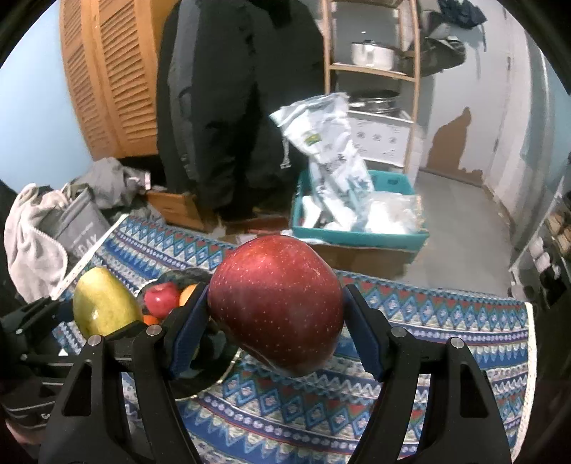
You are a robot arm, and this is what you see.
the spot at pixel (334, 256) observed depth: 55.1 cm
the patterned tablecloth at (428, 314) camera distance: 29.9 cm
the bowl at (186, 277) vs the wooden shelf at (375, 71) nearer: the bowl
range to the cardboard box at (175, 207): 94.0 cm
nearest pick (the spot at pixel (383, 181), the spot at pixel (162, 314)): the spot at pixel (162, 314)
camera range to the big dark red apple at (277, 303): 8.1 cm
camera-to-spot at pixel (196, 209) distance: 90.4 cm
